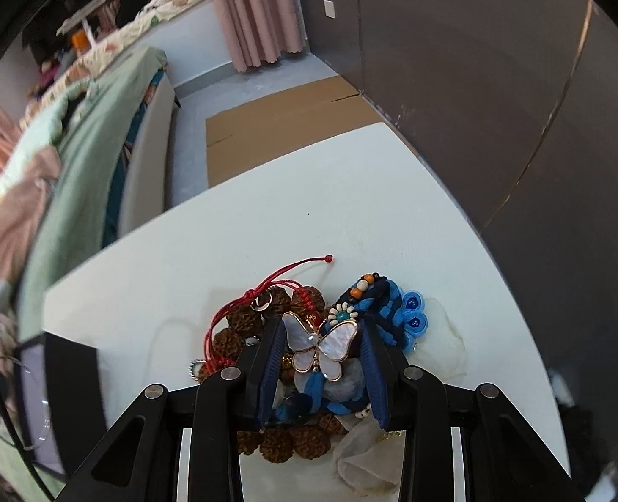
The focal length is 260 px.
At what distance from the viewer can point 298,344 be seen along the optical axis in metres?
0.118

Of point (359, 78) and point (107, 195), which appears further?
point (359, 78)

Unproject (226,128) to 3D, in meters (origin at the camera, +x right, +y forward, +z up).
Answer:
(-0.361, 1.000, 0.528)

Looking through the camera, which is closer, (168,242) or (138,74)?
(168,242)

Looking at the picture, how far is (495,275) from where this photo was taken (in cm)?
13.1

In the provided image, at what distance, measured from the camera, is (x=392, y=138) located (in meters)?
0.193

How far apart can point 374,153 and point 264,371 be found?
173mm

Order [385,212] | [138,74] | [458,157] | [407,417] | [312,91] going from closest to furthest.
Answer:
[407,417] < [385,212] < [458,157] < [138,74] < [312,91]

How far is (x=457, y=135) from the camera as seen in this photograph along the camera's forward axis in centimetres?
53.5

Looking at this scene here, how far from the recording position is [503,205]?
1.542ft

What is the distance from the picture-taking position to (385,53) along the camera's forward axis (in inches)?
25.12

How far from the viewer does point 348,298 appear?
0.422 ft

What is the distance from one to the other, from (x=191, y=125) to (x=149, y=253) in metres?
1.176

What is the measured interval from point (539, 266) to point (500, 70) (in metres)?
0.412

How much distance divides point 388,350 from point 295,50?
5.322 ft

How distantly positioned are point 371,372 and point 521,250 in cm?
58.5

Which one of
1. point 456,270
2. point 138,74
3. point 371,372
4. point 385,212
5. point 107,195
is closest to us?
point 371,372

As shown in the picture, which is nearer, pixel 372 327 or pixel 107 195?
pixel 372 327

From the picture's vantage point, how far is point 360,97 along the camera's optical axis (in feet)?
3.114

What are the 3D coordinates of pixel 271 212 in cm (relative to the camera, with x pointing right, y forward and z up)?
(-2.6, 18.2, 2.7)

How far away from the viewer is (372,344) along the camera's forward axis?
0.313 feet

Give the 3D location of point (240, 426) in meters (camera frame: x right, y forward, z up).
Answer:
(-0.021, 0.062, -0.051)

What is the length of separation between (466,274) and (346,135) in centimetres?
14.5
